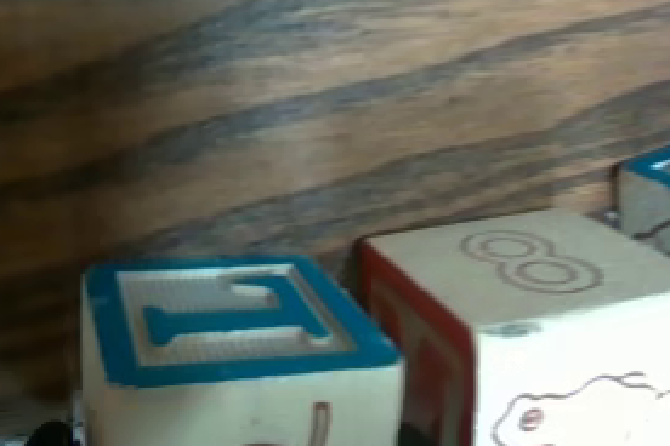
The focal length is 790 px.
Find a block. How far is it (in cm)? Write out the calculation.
Location: (241, 364)
Opposite edges: (88, 439), (394, 439)
Apparent size = 394 - 88 = 306 px
Physical size ~ 3.0 cm
Distance = focal length * physical size / apparent size = 790 * 3.0 / 306 = 7.7 cm
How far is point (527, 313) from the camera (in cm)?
8.2
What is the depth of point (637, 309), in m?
0.082
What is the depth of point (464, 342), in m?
0.081
